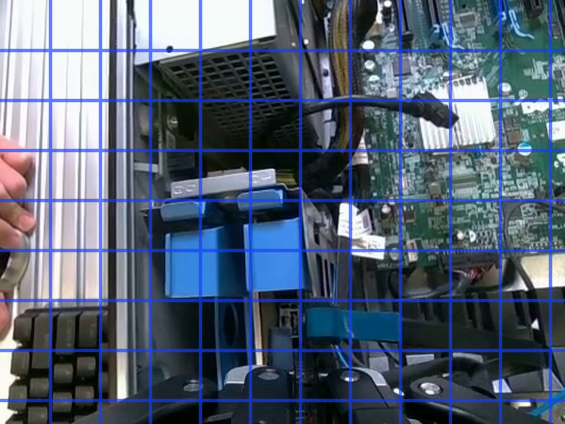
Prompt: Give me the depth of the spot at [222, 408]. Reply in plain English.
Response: Somewhere near 10.6 cm.

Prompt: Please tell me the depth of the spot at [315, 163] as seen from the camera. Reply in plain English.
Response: Around 24.8 cm.

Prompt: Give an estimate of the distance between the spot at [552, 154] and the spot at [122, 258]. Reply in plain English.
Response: They're about 25.8 cm apart.

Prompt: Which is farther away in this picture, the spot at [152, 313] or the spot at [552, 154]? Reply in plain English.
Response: I'd go with the spot at [552, 154].

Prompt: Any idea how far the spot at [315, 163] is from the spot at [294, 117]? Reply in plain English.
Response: Somewhere around 2.7 cm.

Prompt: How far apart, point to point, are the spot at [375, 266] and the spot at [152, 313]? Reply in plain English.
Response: They're about 15.4 cm apart.

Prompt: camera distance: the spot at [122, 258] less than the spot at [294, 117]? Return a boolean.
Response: True

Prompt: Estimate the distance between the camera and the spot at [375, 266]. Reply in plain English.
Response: I'd say 29.4 cm.

